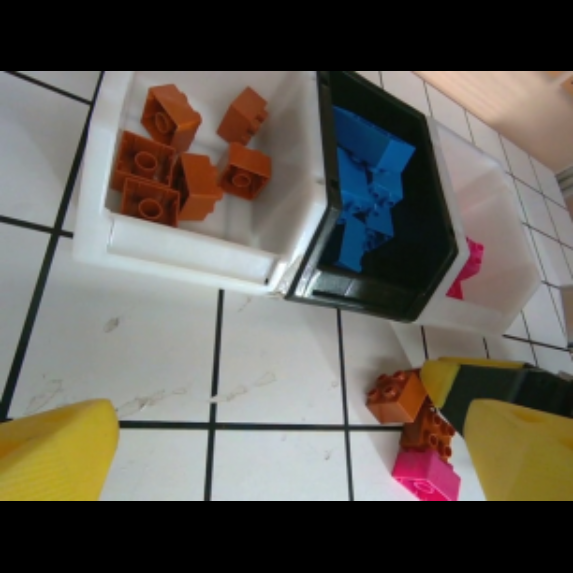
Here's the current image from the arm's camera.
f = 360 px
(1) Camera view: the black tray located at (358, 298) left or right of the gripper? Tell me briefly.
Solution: From what I can see, right.
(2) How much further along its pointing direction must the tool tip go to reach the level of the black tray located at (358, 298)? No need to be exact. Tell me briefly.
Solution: That'd be 155 mm.
